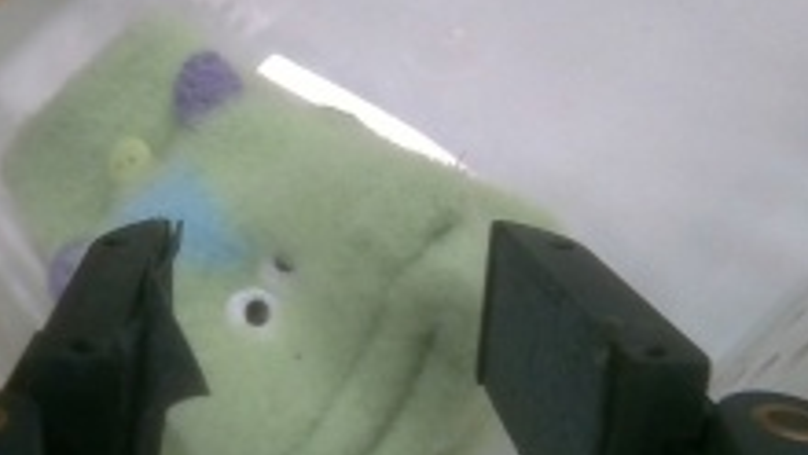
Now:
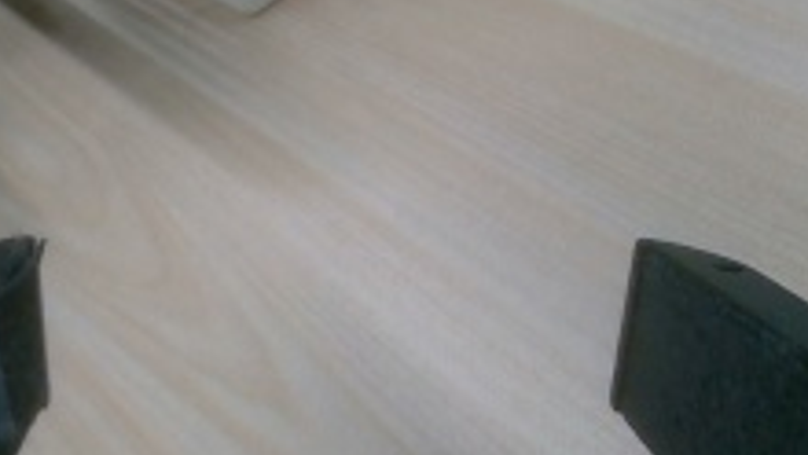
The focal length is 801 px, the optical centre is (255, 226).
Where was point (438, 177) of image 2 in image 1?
out of view
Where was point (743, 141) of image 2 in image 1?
out of view
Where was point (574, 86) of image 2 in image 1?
out of view
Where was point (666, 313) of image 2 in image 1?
on the gripper
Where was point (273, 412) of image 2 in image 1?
out of view
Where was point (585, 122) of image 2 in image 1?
out of view
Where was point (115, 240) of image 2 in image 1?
out of view
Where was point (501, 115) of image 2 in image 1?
out of view
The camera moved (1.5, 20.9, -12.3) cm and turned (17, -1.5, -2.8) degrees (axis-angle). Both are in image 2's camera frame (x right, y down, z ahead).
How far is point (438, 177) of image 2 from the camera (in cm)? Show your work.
In image 1: out of view, so can't triangulate
Estimated depth ≈ 18.8 cm
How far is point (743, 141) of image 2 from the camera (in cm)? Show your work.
In image 1: out of view, so can't triangulate
Estimated depth ≈ 17.0 cm
